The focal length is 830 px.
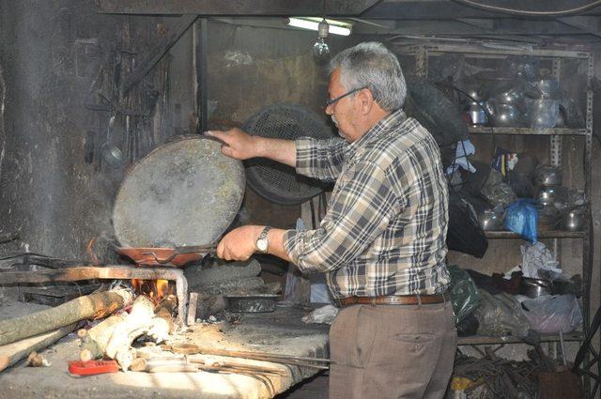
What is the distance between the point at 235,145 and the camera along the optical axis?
4.16 m

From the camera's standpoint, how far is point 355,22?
6723mm

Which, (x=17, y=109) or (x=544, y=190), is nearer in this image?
(x=17, y=109)

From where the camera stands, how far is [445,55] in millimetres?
6957

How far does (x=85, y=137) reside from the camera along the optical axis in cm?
472

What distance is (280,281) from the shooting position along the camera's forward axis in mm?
6617

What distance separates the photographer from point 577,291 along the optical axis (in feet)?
22.5

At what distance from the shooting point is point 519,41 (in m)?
6.89

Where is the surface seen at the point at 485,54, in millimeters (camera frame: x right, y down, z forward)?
(1585, -1236, 7074)

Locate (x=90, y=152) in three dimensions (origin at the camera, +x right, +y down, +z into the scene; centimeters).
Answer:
(-120, -27, 473)

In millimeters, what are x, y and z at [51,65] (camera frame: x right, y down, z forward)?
(-1335, -719, 4434)

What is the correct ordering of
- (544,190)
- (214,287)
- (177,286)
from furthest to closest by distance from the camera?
1. (544,190)
2. (214,287)
3. (177,286)

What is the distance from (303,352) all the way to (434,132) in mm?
2705

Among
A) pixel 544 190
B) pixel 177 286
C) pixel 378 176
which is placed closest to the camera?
pixel 378 176

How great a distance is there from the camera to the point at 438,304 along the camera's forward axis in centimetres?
354

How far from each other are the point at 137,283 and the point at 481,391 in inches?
127

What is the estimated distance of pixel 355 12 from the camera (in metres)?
4.82

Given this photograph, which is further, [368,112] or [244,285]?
[244,285]

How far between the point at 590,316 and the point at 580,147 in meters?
1.49

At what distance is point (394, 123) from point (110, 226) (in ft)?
6.67

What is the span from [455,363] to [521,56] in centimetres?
259

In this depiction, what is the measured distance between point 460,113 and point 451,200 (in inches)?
31.0
